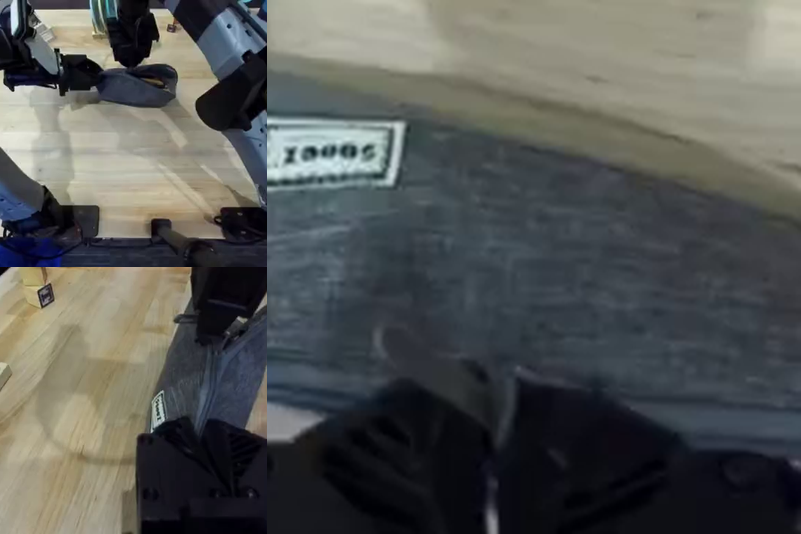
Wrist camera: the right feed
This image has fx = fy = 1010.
The estimated depth of the spot at (x=331, y=370) from the camera is 218 millimeters.
Comparing how far the spot at (x=620, y=494) and the bag near (x=642, y=277) are from the camera, the nearer is the spot at (x=620, y=494).
The estimated distance from the spot at (x=331, y=370) to the bag near (x=642, y=277) is 73 millimeters.
In this photo, of the spot at (x=730, y=483) and the spot at (x=747, y=262), the more distant one is the spot at (x=747, y=262).
Measured from the camera, the spot at (x=271, y=29) is 266 millimeters away.
The estimated distance from the spot at (x=563, y=20) to the spot at (x=620, y=494) is 160 millimeters.
